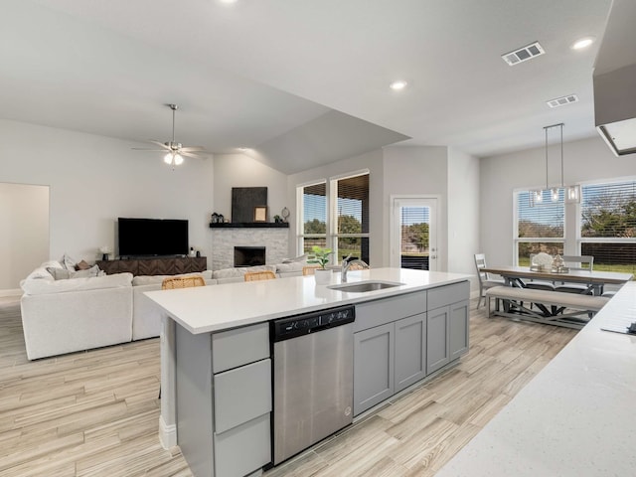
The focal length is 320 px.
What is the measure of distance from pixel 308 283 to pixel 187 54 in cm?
226

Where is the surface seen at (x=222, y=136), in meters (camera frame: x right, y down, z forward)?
(-2.04, -2.17, 6.72)

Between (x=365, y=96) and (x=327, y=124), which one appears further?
(x=327, y=124)

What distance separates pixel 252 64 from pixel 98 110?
4020mm

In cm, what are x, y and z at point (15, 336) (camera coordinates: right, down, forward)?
(-396, 128, 413)

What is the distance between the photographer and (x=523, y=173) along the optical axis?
20.0ft

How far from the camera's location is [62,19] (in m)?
3.05

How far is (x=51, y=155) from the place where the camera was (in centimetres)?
627

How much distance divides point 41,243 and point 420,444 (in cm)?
891

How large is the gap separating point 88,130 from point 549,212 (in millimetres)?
9176

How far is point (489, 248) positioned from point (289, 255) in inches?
180

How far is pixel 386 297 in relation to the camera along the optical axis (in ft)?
7.56

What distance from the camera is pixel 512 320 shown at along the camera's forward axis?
4820mm

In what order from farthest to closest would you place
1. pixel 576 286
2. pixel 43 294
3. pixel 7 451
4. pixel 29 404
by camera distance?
1. pixel 576 286
2. pixel 43 294
3. pixel 29 404
4. pixel 7 451

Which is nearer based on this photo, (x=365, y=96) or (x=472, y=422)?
(x=472, y=422)

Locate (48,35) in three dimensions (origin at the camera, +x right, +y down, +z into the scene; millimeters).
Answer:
(-2819, -2124, 3297)

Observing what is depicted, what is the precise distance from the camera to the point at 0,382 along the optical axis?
2.83 meters

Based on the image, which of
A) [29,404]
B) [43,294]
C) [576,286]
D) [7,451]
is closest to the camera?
[7,451]

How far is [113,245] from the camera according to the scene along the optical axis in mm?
6918

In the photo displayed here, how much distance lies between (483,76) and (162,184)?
6.94 m

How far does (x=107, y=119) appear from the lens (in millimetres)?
5777

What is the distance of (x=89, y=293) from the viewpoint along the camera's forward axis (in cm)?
351

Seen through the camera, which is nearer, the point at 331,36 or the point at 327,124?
the point at 331,36
